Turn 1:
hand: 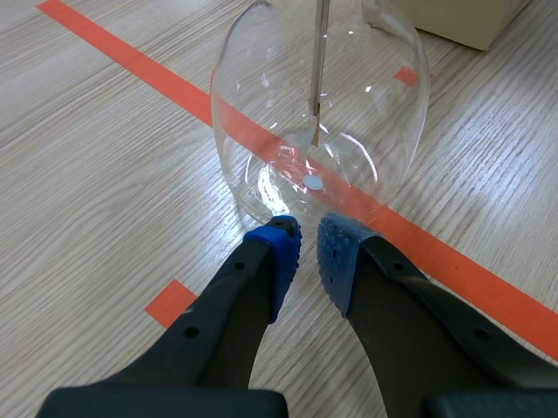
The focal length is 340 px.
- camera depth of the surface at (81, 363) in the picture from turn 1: 15.0 cm.
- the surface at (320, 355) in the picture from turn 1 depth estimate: 14.7 cm.
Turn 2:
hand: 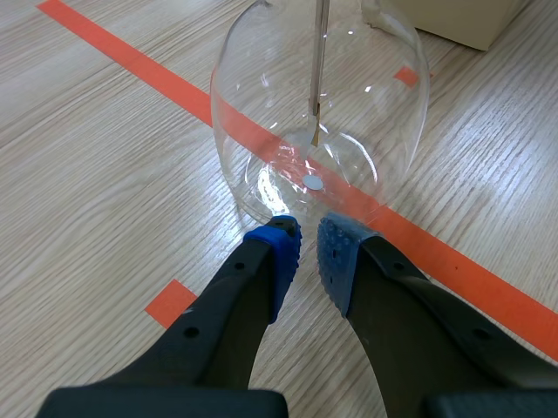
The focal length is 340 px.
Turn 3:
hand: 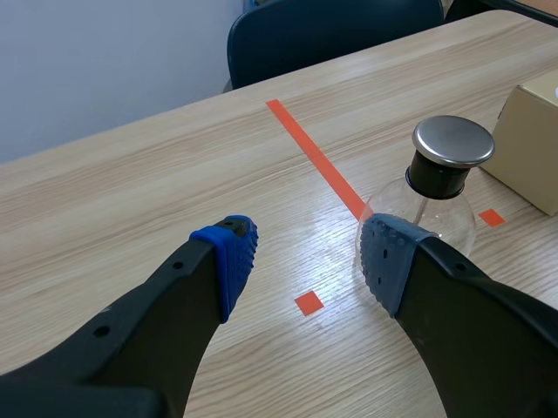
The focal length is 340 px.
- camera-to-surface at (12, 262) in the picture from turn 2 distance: 17.7 cm.
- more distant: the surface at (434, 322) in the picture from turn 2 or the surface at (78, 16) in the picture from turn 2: The surface at (78, 16) in the picture from turn 2.
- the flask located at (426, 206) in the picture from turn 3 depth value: 24.3 cm.
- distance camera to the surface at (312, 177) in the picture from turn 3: 41.5 cm.
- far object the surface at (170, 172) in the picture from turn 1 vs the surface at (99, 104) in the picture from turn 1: The surface at (99, 104) in the picture from turn 1.
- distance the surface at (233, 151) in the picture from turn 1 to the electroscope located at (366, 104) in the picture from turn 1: 9.4 cm.
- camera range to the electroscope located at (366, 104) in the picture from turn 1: 22.4 cm.
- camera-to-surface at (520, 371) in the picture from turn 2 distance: 6.7 cm.
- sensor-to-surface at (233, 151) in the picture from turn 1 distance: 20.2 cm.
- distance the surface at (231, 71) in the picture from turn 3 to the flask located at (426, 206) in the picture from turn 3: 44.5 cm.
